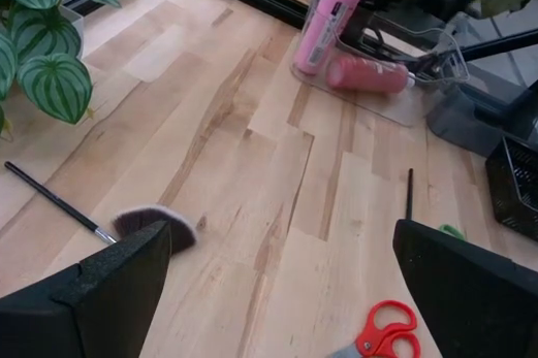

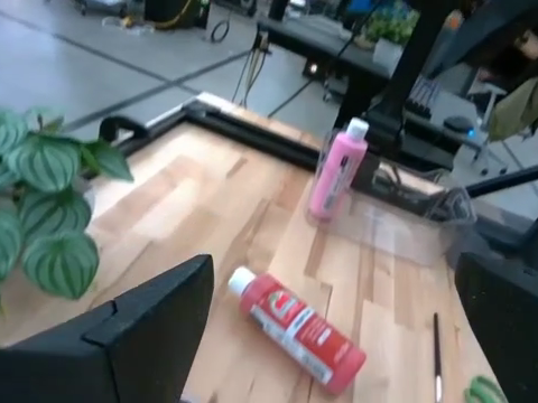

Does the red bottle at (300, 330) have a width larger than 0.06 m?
No
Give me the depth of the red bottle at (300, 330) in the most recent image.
Relative to the camera, the red bottle at (300, 330) in the most recent image sits at a depth of 0.354 m.
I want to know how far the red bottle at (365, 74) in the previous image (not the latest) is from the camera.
The range from the camera to the red bottle at (365, 74) in the previous image (not the latest) is 0.527 m.
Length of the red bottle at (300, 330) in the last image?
Along its longest axis, the red bottle at (300, 330) in the last image measures 0.163 m.
